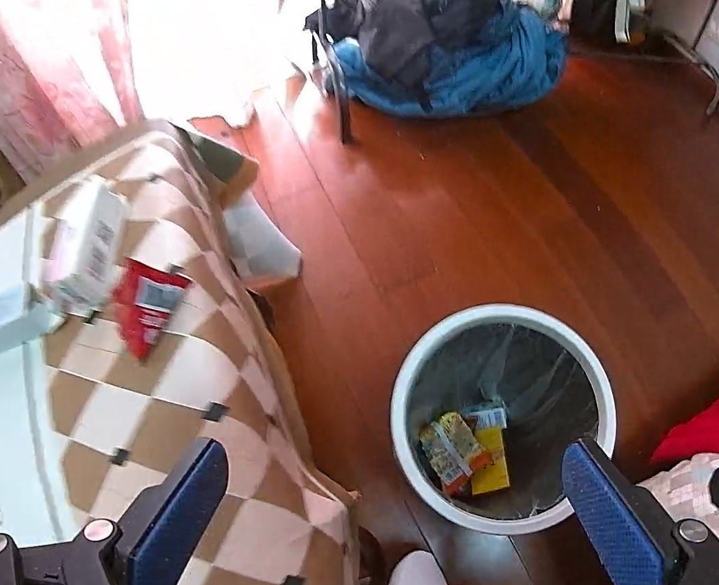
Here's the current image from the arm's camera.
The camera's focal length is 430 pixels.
what is distance of the checked tablecloth seen at (x=142, y=404) to the camera
a. 26 centimetres
b. 57 centimetres

a.

Tell me which of the white carton seen at (x=90, y=245) and the point at (x=342, y=7) is more distant from the lens.
a. the point at (x=342, y=7)
b. the white carton seen at (x=90, y=245)

a.

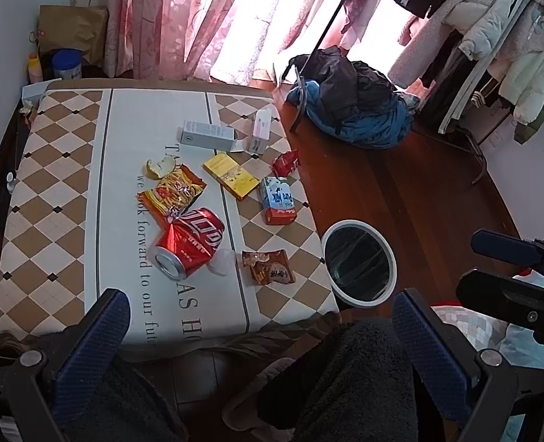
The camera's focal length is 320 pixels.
what is distance of the loaded clothes rack seen at (x=490, y=3) to the camera
a. 76 centimetres
b. 52 centimetres
c. 35 centimetres

a.

